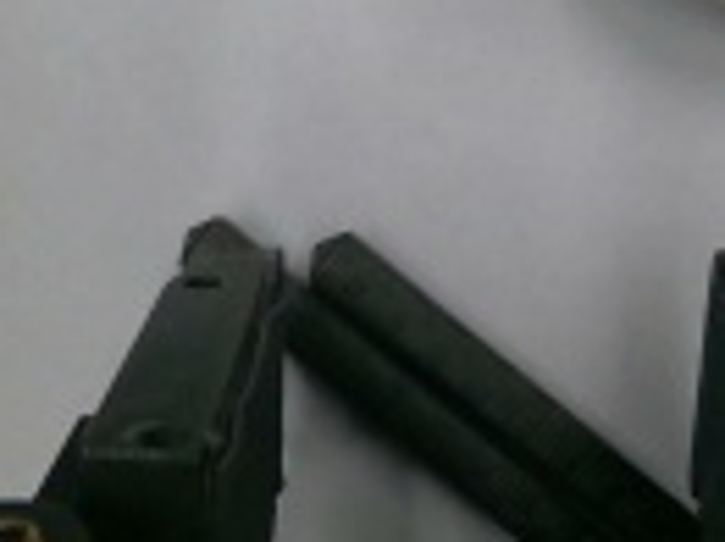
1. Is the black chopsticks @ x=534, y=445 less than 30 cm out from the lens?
Yes
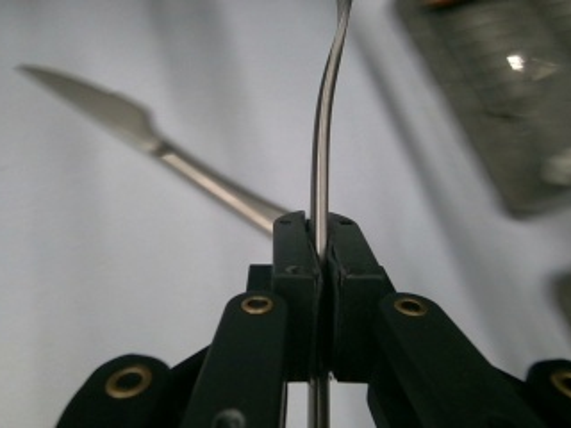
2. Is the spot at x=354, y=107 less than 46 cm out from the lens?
Yes
